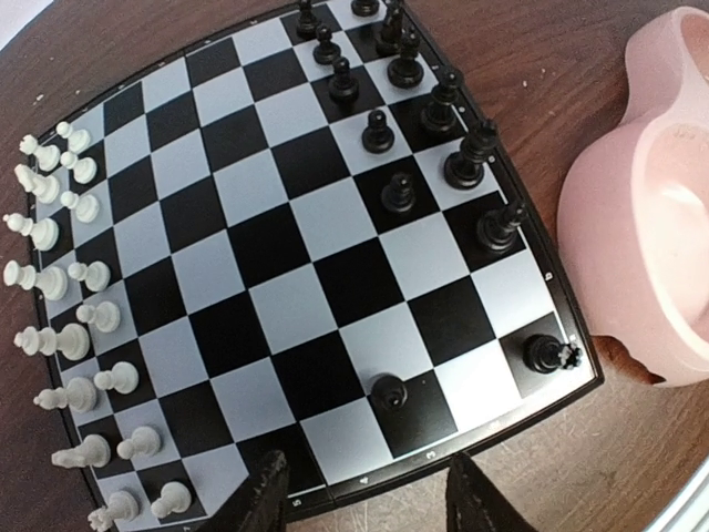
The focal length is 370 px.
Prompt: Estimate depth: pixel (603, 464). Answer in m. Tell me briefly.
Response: Looking through the camera, pixel (603, 464) is about 0.16 meters away.

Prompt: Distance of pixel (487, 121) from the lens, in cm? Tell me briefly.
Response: The camera is separated from pixel (487, 121) by 12 centimeters.

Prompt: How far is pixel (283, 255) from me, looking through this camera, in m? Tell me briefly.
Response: The distance from the camera to pixel (283, 255) is 0.16 meters.

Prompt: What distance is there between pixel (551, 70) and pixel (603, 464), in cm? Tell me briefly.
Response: Taking depth into account, pixel (551, 70) and pixel (603, 464) are 24 centimeters apart.

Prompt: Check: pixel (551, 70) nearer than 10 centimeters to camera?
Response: no

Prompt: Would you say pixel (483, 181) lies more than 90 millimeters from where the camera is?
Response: yes

